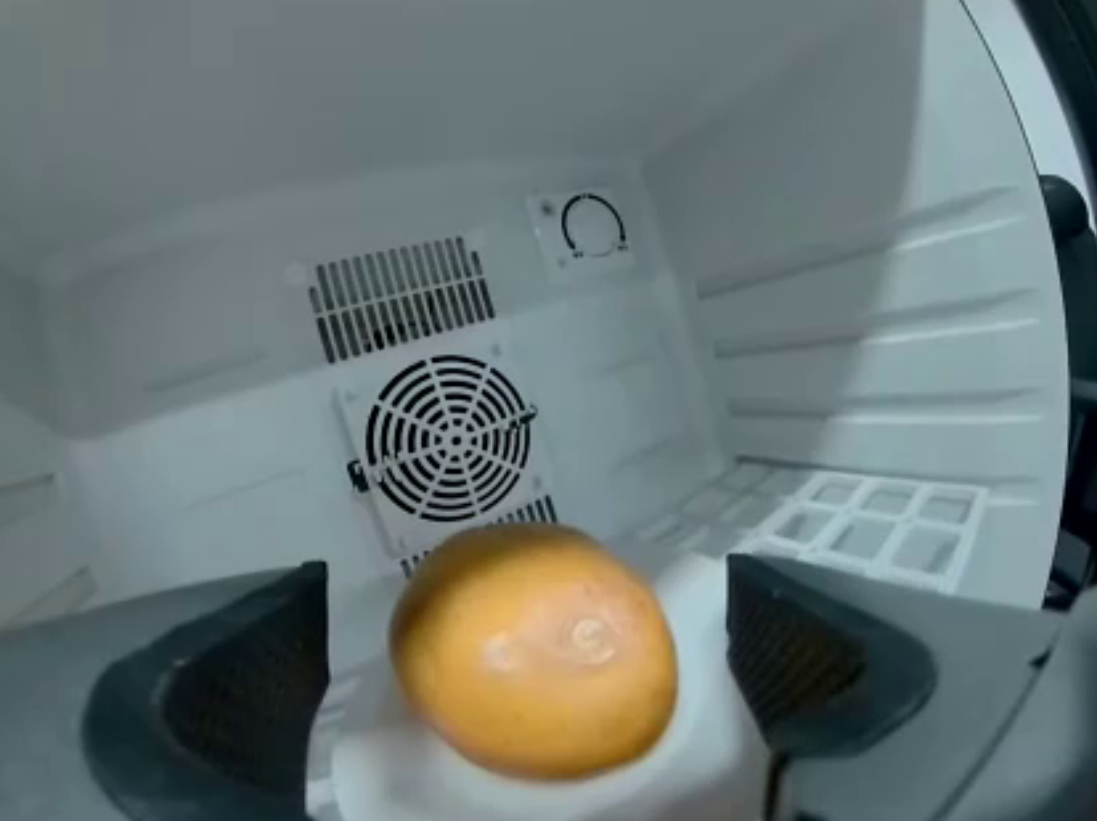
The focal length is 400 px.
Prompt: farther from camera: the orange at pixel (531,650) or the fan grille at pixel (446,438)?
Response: The fan grille is farther.

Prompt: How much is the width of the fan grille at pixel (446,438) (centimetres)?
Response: 8.4 centimetres

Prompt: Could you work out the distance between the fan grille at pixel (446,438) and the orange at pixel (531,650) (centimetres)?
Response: That's roughly 12.2 centimetres.

